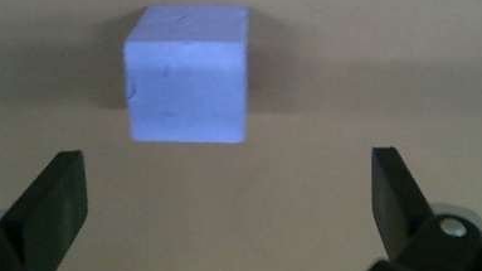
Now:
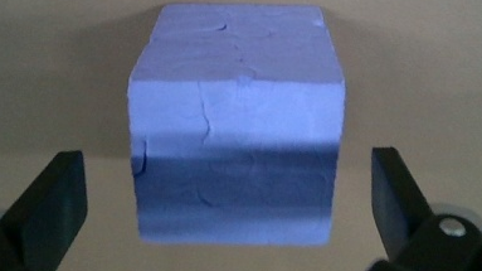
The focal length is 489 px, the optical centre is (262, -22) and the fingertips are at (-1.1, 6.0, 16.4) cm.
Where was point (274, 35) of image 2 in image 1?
[213, 20]
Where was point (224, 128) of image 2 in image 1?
[177, 68]
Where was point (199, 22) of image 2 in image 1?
[169, 14]
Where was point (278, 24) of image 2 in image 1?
[217, 15]
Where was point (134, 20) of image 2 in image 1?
[130, 16]
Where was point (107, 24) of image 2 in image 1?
[114, 18]
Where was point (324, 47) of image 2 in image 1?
[240, 24]
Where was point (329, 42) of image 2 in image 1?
[244, 22]
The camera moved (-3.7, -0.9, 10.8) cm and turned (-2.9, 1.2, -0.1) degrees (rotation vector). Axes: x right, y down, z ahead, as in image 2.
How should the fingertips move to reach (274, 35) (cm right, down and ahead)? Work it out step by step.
In image 1: (213, 20)
Lens distortion: small
With the camera's turn undone = (213, 20) rotated by (2.9, -1.2, 0.1) degrees = (203, -5)
Parallax in x = 203 - 274 = -71 px
Pixels from centre = 203 - 262 = -59 px
Depth = (focal length * move right - pixels from centre * move ahead) / parallax = (489 * (-3.7) - (-59) * 10.8) / (-71) = (-1809.3 - (-637.2)) / (-71) = -1172.1 / (-71) = 16.5 cm
Right of the camera = (x - centre x) * depth / focal length = (274 - 262) * 16.5 / 489 = 0.4 cm
Down from the camera = (y - centre y) * depth / focal length = (35 - (-22)) * 16.5 / 489 = 1.9 cm
From the fingertips = (right, down, depth) - fingertips = (0.4, 1.9, 16.5) - (-1.1, 6.0, 16.4) = (1.5, -4.1, 0.1) cm
If I closed now, would that point be between the fingertips? no
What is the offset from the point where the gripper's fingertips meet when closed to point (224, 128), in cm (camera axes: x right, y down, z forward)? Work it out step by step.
In image 1: (177, 68)
Lens distortion: small
With the camera's turn undone = (177, 68) rotated by (2.9, -1.2, 0.1) degrees = (167, 43)
Parallax in y = 43 - 128 = -85 px
Pixels from centre = 43 - (-22) = 65 px
Depth = (focal length * move down - pixels from centre * move ahead) / parallax = (489 * (-0.9) - 65 * 10.8) / (-85) = (-440.1 - 702) / (-85) = -1142.1 / (-85) = 13.4 cm
Right of the camera = (x - centre x) * depth / focal length = (224 - 262) * 13.4 / 489 = -1.0 cm
Down from the camera = (y - centre y) * depth / focal length = (128 - (-22)) * 13.4 / 489 = 4.1 cm
From the fingertips = (right, down, depth) - fingertips = (-1.0, 4.1, 13.4) - (-1.1, 6.0, 16.4) = (0.1, -1.9, -3.0) cm
If I closed now, would that point be between the fingertips? no
